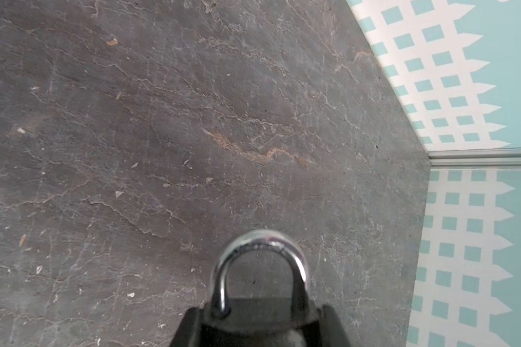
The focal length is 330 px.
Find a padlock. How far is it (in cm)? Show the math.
Position in the image: (260, 339)
Edges: (202, 322), (317, 326)
Apparent size = √((317 − 202)² + (326 − 322)²) = 115 px
Physical size ≈ 2.9 cm
Distance from the camera = focal length × physical size ÷ apparent size = 330 × 2.9 ÷ 115 = 8.3 cm
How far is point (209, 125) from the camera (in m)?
0.324
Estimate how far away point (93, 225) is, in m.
0.243
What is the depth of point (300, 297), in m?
0.088
